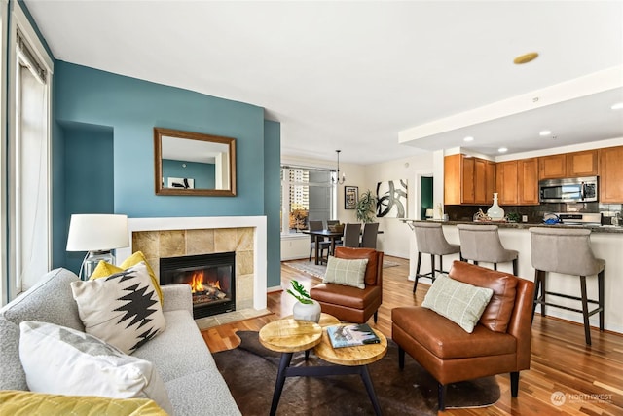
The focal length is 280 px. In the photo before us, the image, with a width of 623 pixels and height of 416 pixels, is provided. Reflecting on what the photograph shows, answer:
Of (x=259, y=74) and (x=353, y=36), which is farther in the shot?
(x=259, y=74)

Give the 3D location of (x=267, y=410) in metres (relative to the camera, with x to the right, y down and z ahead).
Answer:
(-0.28, 1.28, 1.76)

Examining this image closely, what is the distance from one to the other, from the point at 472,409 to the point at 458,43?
8.51 ft

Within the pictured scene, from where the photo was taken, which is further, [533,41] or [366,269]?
[366,269]

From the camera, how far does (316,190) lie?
296 inches

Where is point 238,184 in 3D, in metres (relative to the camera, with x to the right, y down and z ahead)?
(-0.89, -0.28, 3.40)

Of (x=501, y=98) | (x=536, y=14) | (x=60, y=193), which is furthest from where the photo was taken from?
(x=501, y=98)

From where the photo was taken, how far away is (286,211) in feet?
22.6

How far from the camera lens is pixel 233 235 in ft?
11.1

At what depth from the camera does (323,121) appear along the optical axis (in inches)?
162

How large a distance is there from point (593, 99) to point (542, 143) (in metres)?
2.29

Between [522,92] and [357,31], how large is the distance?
221 centimetres

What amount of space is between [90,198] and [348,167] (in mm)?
6082

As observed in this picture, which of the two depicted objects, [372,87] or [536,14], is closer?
[536,14]

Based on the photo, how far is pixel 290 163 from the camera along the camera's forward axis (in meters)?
6.78

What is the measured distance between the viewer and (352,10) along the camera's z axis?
1.82m

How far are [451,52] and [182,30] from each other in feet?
6.94

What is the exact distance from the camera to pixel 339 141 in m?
5.37

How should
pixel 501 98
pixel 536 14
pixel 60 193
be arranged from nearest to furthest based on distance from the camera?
pixel 536 14 < pixel 60 193 < pixel 501 98

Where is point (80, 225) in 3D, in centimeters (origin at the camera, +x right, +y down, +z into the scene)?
(-169, 13, 204)

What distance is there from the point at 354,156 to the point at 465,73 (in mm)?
4264

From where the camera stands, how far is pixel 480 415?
172 centimetres

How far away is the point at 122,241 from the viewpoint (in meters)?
2.22
